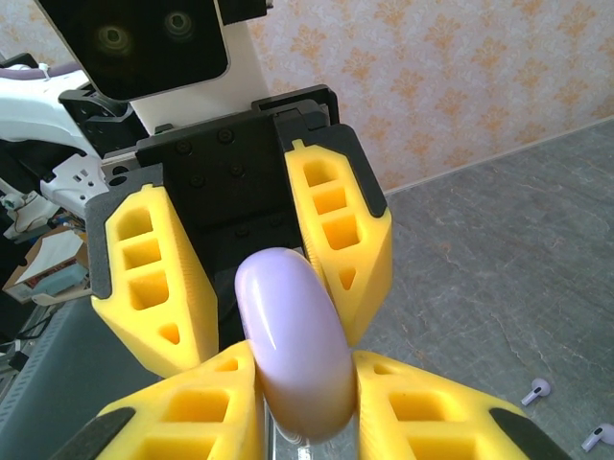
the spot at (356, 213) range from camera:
4.6 inches.
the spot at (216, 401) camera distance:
2.8 inches.
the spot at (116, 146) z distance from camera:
10.1 inches.
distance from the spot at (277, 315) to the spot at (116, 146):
9.1 inches.
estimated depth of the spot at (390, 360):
3.2 inches.
